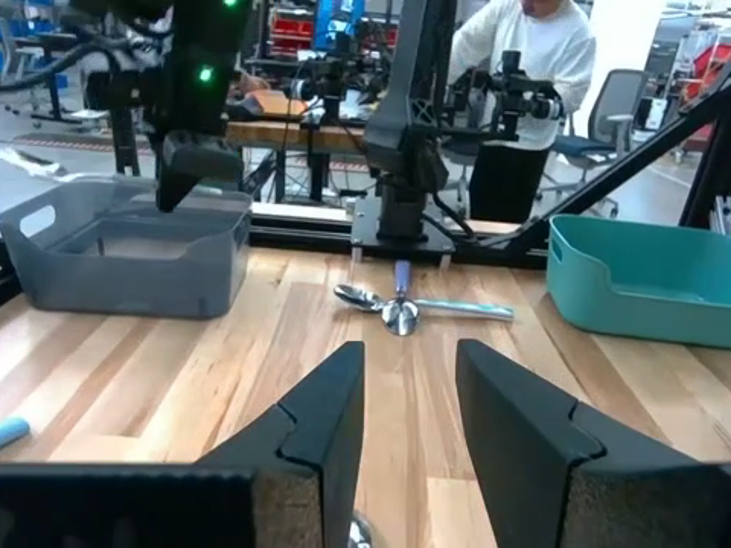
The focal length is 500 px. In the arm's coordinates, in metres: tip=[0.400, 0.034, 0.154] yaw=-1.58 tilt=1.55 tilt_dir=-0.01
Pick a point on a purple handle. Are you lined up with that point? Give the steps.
Purple handle: at (404, 271)
Where the gripper would land if it went straight down: below the picture
Error right in the picture ≈ 0.036 m
Error up in the picture ≈ 0.426 m
Picture right, in the arm's axes = (cos(yaw), sin(yaw)) = (cos(-1.58), sin(-1.58)) = (-0.009, -1.000)
Picture up, in the arm's axes = (-sin(yaw), cos(yaw)) = (1.000, -0.009)
Move = error right * picture right + error up * picture up = 0.036 * (-0.009, -1.000) + 0.426 * (1.000, -0.009) = (0.426, -0.040) m
Goal = tip + move = (0.400, 0.034) + (0.426, -0.040) = (0.826, -0.006) m
Distance to move = sqrt(0.426^2 + (-0.040)^2) = 0.428 m
Lined up (within 0.02 m)? 0.428 >= 0.02, so no
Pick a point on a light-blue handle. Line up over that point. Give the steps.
Light-blue handle: at (492, 311)
Where the gripper would land if it went straight down: below the picture
Error right in the picture ≈ 0.121 m
Error up in the picture ≈ 0.350 m
Picture right, in the arm's axes = (cos(yaw), sin(yaw)) = (cos(-1.58), sin(-1.58)) = (-0.009, -1.000)
Picture up, in the arm's axes = (-sin(yaw), cos(yaw)) = (1.000, -0.009)
Move = error right * picture right + error up * picture up = 0.121 * (-0.009, -1.000) + 0.350 * (1.000, -0.009) = (0.349, -0.124) m
Goal = tip + move = (0.400, 0.034) + (0.349, -0.124) = (0.749, -0.090) m
Distance to move = sqrt(0.349^2 + (-0.124)^2) = 0.370 m
Lined up to begin with (within 0.02 m)? 0.370 >= 0.02, so no
